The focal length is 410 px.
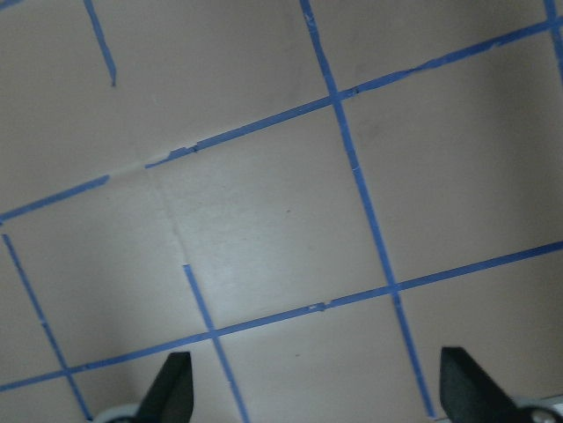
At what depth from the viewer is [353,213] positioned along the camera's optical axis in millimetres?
495

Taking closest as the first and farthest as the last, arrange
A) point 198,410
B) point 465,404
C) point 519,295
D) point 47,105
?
point 465,404 → point 519,295 → point 47,105 → point 198,410

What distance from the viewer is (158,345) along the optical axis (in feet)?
1.874

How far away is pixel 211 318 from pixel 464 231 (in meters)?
0.340

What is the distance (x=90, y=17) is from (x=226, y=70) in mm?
180

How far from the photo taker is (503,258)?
1.580 ft

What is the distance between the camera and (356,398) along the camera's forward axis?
21.47 inches

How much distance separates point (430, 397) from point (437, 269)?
0.175m

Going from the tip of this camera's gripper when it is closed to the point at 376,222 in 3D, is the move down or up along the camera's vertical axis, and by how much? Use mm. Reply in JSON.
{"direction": "up", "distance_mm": 44}

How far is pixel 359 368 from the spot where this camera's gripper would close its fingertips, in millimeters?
413

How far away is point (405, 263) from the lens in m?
0.499

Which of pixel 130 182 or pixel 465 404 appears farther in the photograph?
pixel 130 182

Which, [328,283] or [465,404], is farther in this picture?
[328,283]

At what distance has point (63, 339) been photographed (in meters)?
0.592

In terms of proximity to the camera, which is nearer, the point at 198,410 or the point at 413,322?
the point at 413,322

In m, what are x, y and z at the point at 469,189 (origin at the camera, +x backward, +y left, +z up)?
(-0.471, -0.214, 0.025)

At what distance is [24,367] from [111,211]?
0.296m

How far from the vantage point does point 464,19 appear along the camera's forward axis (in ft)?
1.429

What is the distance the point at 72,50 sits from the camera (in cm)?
50.2

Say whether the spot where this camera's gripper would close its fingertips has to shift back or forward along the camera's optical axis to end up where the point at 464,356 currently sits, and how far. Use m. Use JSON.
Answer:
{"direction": "back", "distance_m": 0.025}

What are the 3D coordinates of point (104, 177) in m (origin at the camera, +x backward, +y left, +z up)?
(-0.531, 0.232, 0.044)

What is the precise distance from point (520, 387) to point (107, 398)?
56.7 centimetres

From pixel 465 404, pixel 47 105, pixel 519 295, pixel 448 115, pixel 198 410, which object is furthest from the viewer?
pixel 198 410

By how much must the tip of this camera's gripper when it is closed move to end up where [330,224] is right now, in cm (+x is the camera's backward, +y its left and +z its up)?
(-34.2, -4.6, 4.2)

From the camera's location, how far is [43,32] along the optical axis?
1.648 ft

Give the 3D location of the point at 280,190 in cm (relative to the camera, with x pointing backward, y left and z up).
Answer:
(-50.2, 0.4, 2.5)
